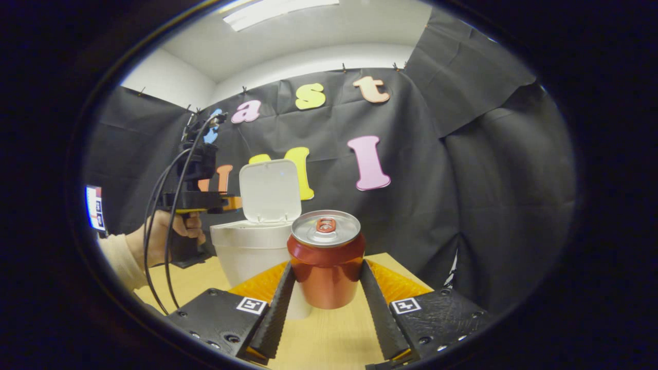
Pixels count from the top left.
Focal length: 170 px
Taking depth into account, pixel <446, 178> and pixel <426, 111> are 449 mm apart.
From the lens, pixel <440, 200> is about 696 mm away.
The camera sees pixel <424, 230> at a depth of 710 mm.
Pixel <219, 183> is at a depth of 849 mm.
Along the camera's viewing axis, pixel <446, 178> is 689 mm out.
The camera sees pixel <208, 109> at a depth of 974 mm.
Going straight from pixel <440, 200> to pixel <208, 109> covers 1869 mm.
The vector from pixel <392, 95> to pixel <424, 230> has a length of 890 mm.
